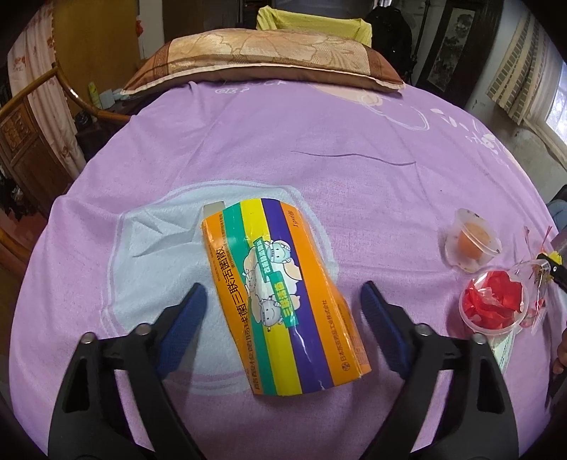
- Which of the spot at pixel (160, 266) and the purple bed sheet seen at (319, 142) is at the greater distance from the camera?
- The purple bed sheet seen at (319, 142)
- Which of the spot at pixel (437, 150) and the spot at pixel (248, 180) is at the greater distance from the camera?
- The spot at pixel (437, 150)
- Which of the spot at pixel (275, 68) and the spot at pixel (347, 213) is at the greater distance from the camera?
- The spot at pixel (275, 68)
- Which of the spot at pixel (250, 164) and the spot at pixel (416, 123) is at the greater distance from the camera?
- The spot at pixel (416, 123)
- Find the distance between the purple bed sheet seen at (319, 142) and the spot at pixel (416, 123).
- Approx. 24.1 centimeters
- What is the distance between the spot at pixel (160, 266) and the spot at pixel (347, 213), measured point to point?
- Approx. 14.0 centimeters
- Tell me the distance between the spot at pixel (437, 150) and the spot at pixel (248, 180).
- Approx. 29.1 centimeters
